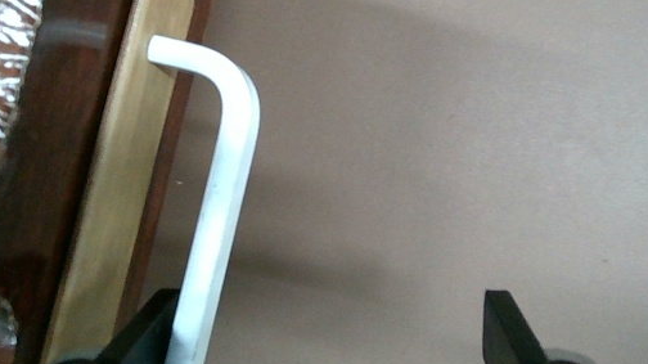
Operator: camera view, up or down, to get the fingers pointed at the white handle near (216, 225)
Robot: Up
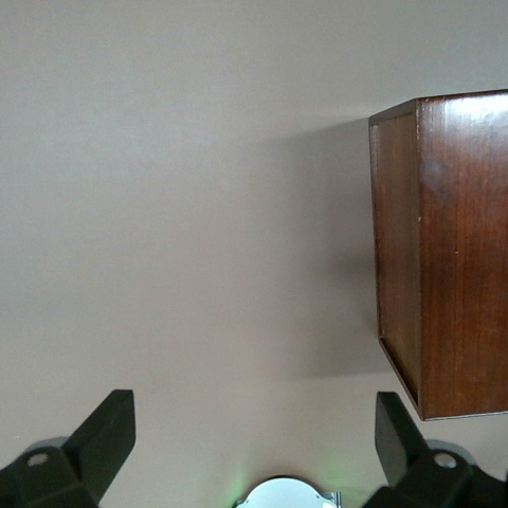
Operator: camera view, up or down, to get the fingers pointed at the dark wooden box near (494, 182)
Robot: Up
